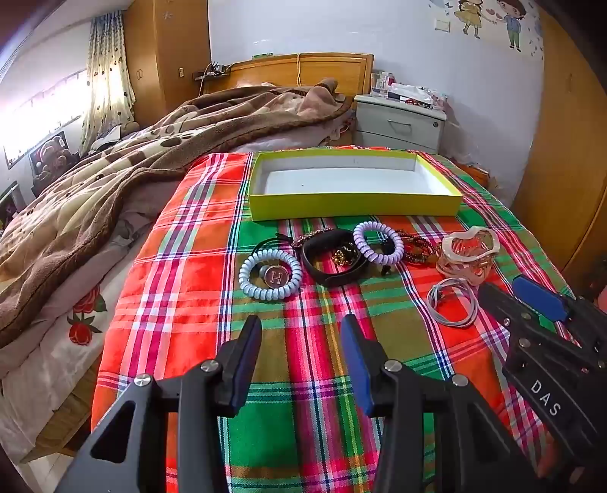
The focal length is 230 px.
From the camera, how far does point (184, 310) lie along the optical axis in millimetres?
176

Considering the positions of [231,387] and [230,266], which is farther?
[230,266]

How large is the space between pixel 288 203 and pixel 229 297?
0.121 meters

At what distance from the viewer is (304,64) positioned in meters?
1.088

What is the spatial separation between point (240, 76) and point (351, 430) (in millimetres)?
2014

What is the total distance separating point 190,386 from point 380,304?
154 mm

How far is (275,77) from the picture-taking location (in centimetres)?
123.8

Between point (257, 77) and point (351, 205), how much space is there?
5.528ft

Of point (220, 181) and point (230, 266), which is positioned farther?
point (220, 181)

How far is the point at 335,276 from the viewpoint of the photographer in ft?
0.614

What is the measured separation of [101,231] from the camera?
1.086 ft

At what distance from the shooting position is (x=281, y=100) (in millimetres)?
962

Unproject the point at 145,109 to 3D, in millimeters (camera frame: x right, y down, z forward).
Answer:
(-1449, -1418, 1475)

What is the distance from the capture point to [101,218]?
1.142ft

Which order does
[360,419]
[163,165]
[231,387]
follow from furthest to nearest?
[163,165] > [360,419] > [231,387]

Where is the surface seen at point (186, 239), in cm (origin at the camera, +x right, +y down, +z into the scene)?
(-12.9, -2.5, 24.4)

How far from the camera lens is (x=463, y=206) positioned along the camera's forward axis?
29.1 centimetres

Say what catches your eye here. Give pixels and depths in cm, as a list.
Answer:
- brown blanket (113, 170): 58.3 cm
